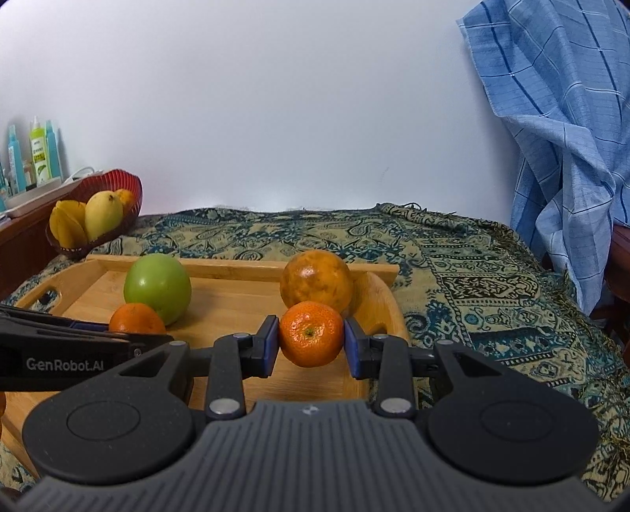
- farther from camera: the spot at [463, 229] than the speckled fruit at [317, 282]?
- Yes
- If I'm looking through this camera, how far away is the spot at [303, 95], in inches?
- Depth: 20.3 inches.
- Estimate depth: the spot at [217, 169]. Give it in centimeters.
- Roughly 60.1 centimeters from the viewpoint.
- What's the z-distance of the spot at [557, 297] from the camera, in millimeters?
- Somewhere near 240 millimeters.
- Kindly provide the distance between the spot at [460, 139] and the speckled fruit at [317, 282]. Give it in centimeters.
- Estimated: 50.0 centimeters.
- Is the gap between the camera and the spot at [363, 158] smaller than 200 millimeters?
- No
